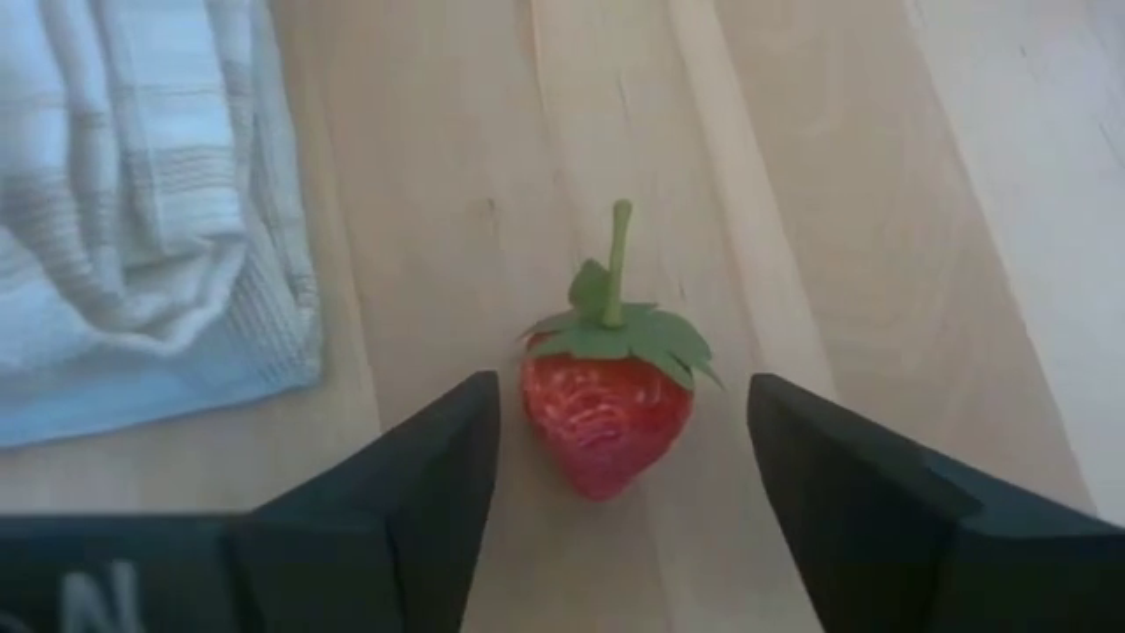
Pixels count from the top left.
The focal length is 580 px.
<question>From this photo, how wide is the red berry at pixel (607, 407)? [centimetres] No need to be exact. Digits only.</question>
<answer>2</answer>
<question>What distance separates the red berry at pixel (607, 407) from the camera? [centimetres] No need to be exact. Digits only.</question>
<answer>9</answer>
